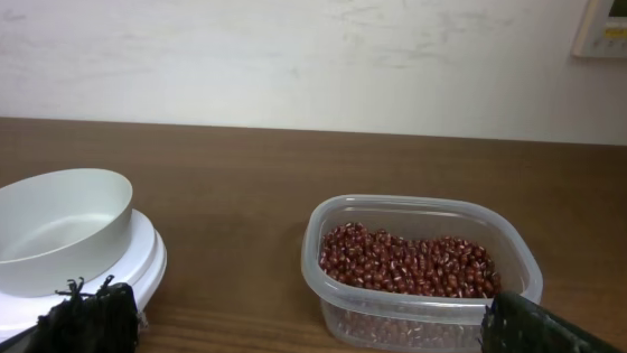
[request] Tell me the distance from the camera to pixel [430, 211]. (Unit: m) Return JSON.
[reply] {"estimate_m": 0.310}
[request] Camera-to-pixel [216, 224] range, in m? Return JSON.
[reply] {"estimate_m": 0.400}
[request] If I'm looking through this camera, how far away is pixel [192, 201], in m? Return JSON.
[reply] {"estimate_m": 0.439}
[request] Distance of pixel [40, 63] from the lens, in m? Return JSON.
[reply] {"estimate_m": 0.615}
[request] Now find how far pixel [192, 201] is from pixel [216, 224]. (Unit: m) Return JSON.
[reply] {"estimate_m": 0.060}
